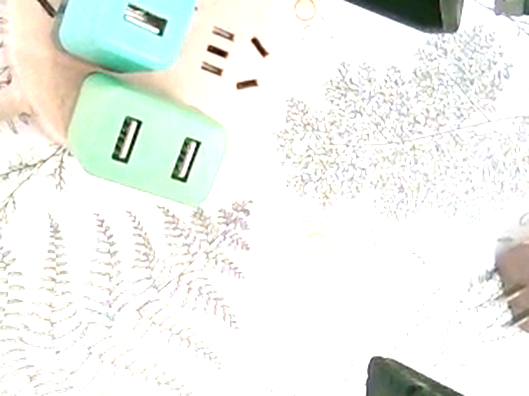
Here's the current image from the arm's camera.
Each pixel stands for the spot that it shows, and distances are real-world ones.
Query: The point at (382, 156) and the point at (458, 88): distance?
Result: 4.8 centimeters.
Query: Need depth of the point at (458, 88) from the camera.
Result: 32.8 centimeters.
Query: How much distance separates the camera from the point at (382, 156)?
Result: 31.3 centimeters.
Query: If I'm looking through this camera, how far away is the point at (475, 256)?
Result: 33.2 centimeters.
